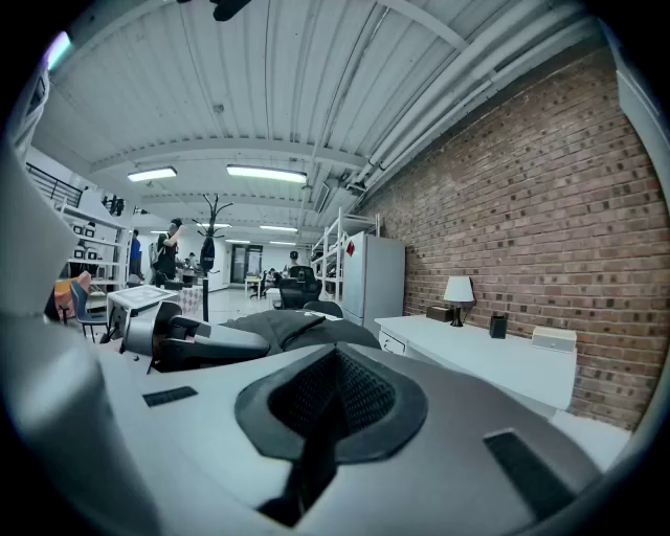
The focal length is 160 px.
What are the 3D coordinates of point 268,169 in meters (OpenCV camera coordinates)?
(-0.985, -1.409, 1.951)

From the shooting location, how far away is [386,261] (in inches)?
63.33

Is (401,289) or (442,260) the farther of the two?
(401,289)

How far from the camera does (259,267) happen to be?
14.429 ft

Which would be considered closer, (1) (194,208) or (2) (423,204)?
(2) (423,204)

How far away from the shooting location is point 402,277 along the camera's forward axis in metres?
1.670

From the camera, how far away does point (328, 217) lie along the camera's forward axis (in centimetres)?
406.2

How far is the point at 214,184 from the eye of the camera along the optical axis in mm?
2774

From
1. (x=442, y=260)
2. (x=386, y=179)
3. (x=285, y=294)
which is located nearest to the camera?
(x=442, y=260)

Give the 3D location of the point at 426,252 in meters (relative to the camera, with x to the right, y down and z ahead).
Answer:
(0.904, -0.144, 1.467)

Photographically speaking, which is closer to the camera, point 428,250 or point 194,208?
point 428,250

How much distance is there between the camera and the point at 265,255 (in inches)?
170.45

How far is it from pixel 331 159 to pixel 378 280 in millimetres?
1823

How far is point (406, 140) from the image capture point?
1.311m

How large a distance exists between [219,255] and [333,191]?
4132mm

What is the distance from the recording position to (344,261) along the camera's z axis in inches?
76.21

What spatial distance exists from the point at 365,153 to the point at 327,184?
87.2 centimetres

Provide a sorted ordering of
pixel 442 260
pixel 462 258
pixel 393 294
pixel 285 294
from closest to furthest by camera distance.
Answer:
pixel 462 258, pixel 442 260, pixel 393 294, pixel 285 294

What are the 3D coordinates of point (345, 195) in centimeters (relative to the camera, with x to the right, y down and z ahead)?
(16.8, -136.1, 283.2)

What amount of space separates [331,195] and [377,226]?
1301 millimetres

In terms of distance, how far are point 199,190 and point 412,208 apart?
177.79 inches

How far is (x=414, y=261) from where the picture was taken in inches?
64.56

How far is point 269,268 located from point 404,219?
3822 millimetres
